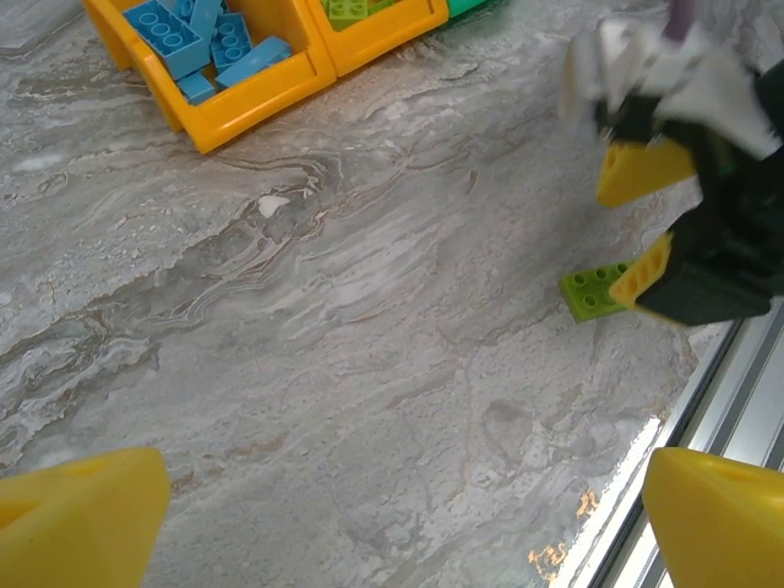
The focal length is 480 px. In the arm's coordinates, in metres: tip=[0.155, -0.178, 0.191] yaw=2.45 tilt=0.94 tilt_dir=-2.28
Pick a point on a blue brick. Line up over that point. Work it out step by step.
Blue brick: at (197, 88)
Spot straight below the gripper: (393, 522)
Offset right in the picture ≈ -0.146 m
Offset up in the picture ≈ 0.282 m
Picture right, in the arm's axes = (cos(yaw), sin(yaw)) = (cos(2.45), sin(2.45)) = (-0.770, 0.638)
Picture up, in the arm's axes = (-sin(yaw), cos(yaw)) = (-0.638, -0.770)
Move = offset right * picture right + offset up * picture up = -0.146 * (-0.770, 0.638) + 0.282 * (-0.638, -0.770) = (-0.067, -0.310) m
Target = tip + move = (0.155, -0.178) + (-0.067, -0.310) = (0.088, -0.488) m
Length of the move = sqrt((-0.067)^2 + (-0.310)^2) = 0.317 m
Lined up already (within 0.02 m)? 0.317 >= 0.02, so no
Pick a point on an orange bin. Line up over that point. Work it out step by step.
Orange bin: at (240, 107)
Spot straight below the gripper: (393, 522)
Offset right in the picture ≈ -0.111 m
Offset up in the picture ≈ 0.263 m
Picture right, in the arm's axes = (cos(yaw), sin(yaw)) = (cos(2.45), sin(2.45)) = (-0.770, 0.638)
Picture up, in the arm's axes = (-sin(yaw), cos(yaw)) = (-0.638, -0.770)
Move = offset right * picture right + offset up * picture up = -0.111 * (-0.770, 0.638) + 0.263 * (-0.638, -0.770) = (-0.082, -0.273) m
Target = tip + move = (0.155, -0.178) + (-0.082, -0.273) = (0.073, -0.451) m
Length of the move = sqrt((-0.082)^2 + (-0.273)^2) = 0.285 m
Lined up already (within 0.02 m)? 0.285 >= 0.02, so no
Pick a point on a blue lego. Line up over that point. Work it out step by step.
Blue lego: at (273, 49)
Spot straight below the gripper: (393, 522)
Offset right in the picture ≈ -0.096 m
Offset up in the picture ≈ 0.327 m
Picture right, in the arm's axes = (cos(yaw), sin(yaw)) = (cos(2.45), sin(2.45)) = (-0.770, 0.638)
Picture up, in the arm's axes = (-sin(yaw), cos(yaw)) = (-0.638, -0.770)
Move = offset right * picture right + offset up * picture up = -0.096 * (-0.770, 0.638) + 0.327 * (-0.638, -0.770) = (-0.135, -0.313) m
Target = tip + move = (0.155, -0.178) + (-0.135, -0.313) = (0.020, -0.491) m
Length of the move = sqrt((-0.135)^2 + (-0.313)^2) = 0.341 m
Lined up already (within 0.02 m)? 0.341 >= 0.02, so no
